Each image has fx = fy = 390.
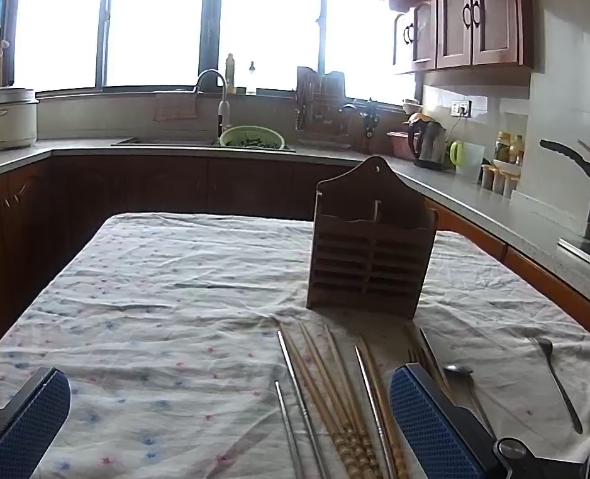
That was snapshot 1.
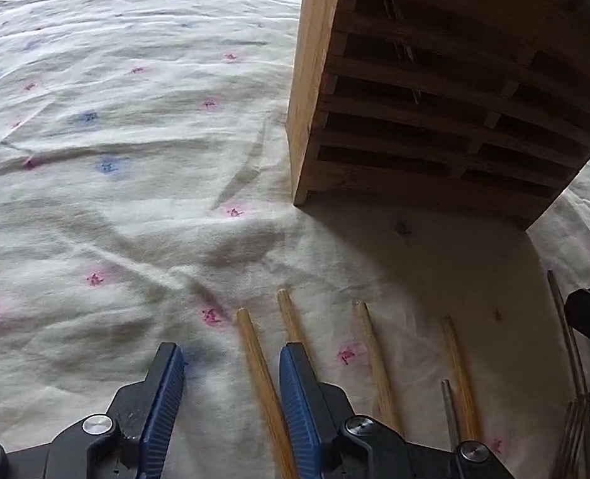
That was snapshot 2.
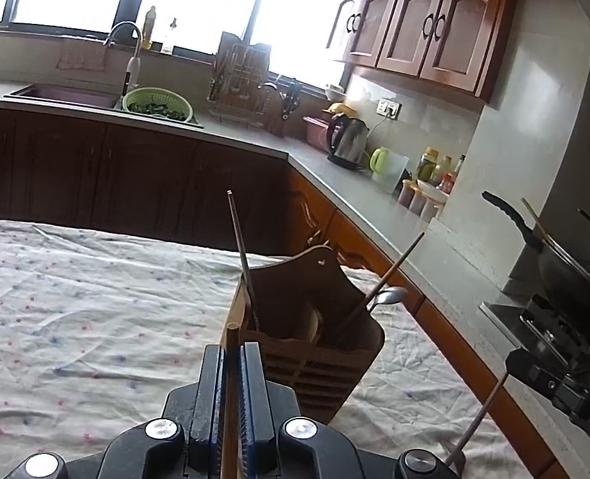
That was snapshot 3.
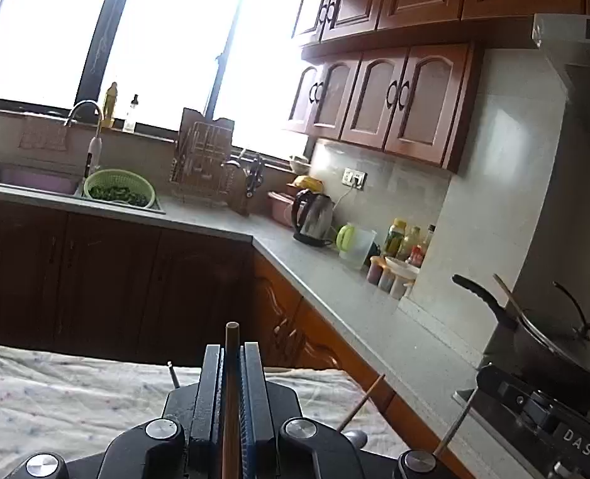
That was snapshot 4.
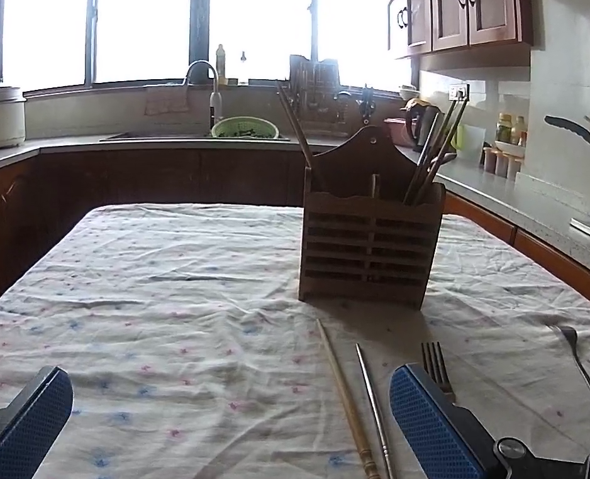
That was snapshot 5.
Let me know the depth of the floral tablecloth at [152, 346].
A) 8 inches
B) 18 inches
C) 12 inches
C
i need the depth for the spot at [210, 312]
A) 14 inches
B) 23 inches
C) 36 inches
A
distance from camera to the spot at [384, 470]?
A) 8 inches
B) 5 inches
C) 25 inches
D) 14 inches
A
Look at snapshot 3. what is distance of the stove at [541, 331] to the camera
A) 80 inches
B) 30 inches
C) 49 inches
B
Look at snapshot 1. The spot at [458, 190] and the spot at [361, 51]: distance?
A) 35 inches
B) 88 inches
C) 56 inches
C
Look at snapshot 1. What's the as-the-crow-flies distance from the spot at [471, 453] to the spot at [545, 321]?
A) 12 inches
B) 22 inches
B
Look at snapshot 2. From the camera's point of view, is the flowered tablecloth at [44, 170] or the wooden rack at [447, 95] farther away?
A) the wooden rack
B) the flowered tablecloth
B
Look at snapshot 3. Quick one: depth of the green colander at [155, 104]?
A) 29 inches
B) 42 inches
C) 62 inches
C
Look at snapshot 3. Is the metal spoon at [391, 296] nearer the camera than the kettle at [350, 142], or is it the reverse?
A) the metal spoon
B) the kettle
A
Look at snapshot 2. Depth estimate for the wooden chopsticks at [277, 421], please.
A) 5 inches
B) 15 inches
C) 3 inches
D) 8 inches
A
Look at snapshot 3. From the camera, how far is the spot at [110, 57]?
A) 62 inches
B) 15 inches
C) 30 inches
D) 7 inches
A
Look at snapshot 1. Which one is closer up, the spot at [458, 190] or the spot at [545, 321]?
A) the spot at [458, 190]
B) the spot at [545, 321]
B
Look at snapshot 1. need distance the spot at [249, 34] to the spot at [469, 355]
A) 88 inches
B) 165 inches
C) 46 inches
A
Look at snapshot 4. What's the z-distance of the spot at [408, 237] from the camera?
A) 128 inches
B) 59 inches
B
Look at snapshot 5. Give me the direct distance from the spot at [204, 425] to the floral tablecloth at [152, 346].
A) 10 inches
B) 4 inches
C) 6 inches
B
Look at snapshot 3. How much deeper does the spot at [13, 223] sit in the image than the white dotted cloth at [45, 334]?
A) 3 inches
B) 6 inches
B
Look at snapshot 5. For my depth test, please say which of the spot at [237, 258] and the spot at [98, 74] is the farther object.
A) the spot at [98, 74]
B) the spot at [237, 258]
A
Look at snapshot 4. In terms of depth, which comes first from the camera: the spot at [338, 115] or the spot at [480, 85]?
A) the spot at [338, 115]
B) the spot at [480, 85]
B
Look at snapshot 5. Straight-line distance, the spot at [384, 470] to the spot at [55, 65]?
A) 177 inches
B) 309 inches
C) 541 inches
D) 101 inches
D
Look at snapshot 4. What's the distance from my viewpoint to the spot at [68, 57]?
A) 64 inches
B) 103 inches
A
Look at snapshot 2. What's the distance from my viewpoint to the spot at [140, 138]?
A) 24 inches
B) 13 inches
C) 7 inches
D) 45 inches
C
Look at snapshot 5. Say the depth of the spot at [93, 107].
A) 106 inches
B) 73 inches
B
